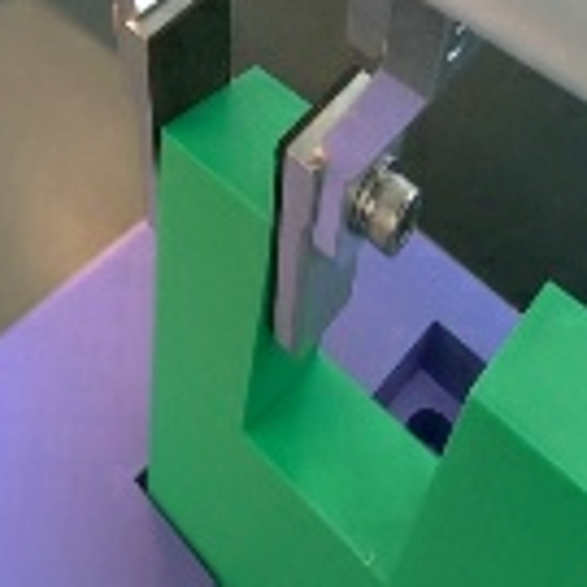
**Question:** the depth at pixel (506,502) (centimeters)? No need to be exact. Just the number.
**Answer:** 11

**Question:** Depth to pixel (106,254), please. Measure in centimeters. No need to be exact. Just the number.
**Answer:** 24

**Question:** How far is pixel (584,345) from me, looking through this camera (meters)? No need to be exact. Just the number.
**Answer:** 0.12

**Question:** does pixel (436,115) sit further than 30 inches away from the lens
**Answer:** No

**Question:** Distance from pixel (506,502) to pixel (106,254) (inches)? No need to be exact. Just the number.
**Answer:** 7

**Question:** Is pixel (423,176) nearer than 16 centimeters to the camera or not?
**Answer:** No

